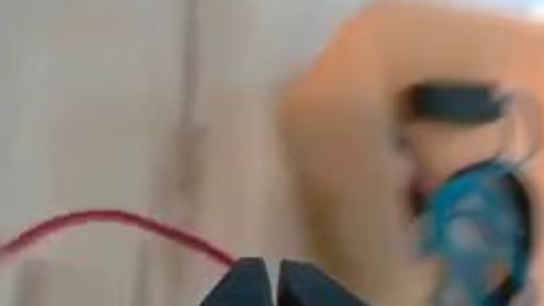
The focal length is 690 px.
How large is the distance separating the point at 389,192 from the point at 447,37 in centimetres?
9.4

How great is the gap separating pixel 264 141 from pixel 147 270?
78 mm

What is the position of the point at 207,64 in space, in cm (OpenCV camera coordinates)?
(-2.8, -3.7, 29.4)

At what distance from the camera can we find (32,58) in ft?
0.831

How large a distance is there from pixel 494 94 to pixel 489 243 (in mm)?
74

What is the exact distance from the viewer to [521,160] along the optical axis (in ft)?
1.240

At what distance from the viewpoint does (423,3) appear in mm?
278

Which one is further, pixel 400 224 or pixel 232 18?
pixel 232 18

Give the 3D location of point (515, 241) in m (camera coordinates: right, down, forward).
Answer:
(0.118, 0.043, 0.347)

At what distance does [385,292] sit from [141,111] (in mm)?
115

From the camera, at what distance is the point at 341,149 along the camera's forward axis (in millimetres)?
270

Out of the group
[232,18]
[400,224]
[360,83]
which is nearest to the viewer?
[400,224]

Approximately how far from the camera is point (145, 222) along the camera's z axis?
0.260 metres

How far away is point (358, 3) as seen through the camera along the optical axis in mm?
351

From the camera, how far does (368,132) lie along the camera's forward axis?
25.4 centimetres

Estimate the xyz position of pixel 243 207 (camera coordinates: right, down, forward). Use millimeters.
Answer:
(-12, 22, 284)

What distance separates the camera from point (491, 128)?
36.7 cm

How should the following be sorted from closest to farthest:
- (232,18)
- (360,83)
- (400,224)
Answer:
(400,224), (360,83), (232,18)

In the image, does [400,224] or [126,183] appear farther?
[126,183]

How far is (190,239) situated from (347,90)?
0.083 m

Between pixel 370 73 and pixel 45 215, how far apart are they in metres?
0.126

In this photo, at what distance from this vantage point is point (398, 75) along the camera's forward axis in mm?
330
